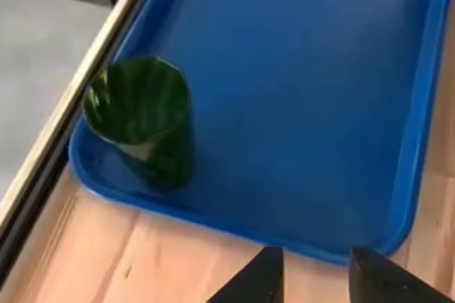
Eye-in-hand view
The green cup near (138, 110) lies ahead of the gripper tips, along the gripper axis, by 323mm.
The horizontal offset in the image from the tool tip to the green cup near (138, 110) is 142mm left.
